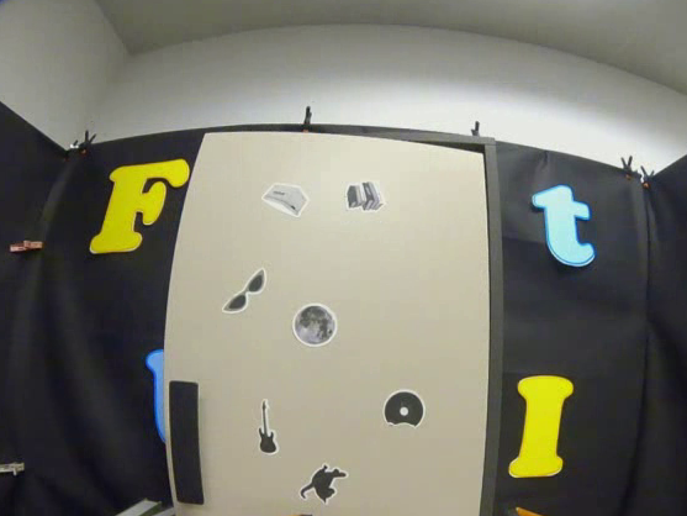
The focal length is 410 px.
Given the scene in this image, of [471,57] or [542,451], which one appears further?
[471,57]

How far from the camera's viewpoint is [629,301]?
2.829 ft

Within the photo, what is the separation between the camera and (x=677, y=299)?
0.811m

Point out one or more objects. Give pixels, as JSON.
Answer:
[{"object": "cabinet door", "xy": [338, 379]}, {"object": "handle", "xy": [185, 441]}]

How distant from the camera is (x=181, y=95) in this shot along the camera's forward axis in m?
1.048

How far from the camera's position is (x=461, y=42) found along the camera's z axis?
1192 mm

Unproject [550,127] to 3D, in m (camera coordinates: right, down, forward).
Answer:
(0.633, -0.515, 1.104)

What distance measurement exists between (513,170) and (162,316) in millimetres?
948

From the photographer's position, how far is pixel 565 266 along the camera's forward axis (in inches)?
34.68

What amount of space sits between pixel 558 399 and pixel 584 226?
51.9 cm

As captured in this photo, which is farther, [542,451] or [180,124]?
[180,124]

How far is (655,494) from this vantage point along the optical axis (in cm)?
62.7

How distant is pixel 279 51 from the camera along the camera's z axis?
3.697ft

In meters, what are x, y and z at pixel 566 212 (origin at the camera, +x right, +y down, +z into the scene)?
(0.569, -0.160, 0.919)

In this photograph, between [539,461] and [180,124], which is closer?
[539,461]

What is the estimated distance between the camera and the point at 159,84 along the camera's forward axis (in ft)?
3.447

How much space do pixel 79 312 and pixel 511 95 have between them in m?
1.422

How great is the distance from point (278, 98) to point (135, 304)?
73.2 centimetres
